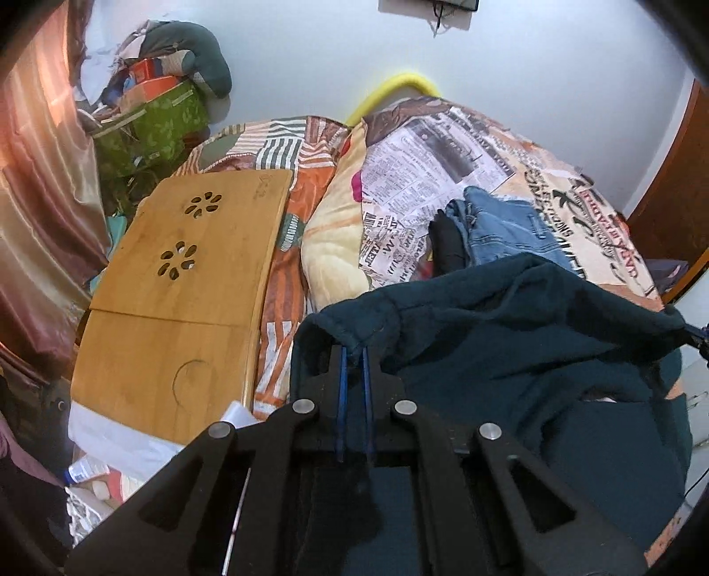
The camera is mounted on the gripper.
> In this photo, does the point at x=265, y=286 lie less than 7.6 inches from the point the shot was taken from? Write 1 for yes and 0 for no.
0
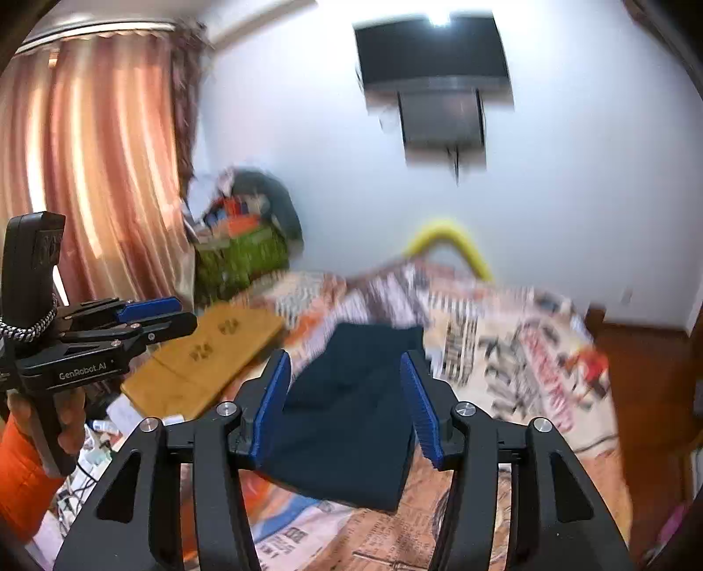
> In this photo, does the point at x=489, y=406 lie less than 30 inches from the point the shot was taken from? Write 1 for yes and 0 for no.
1
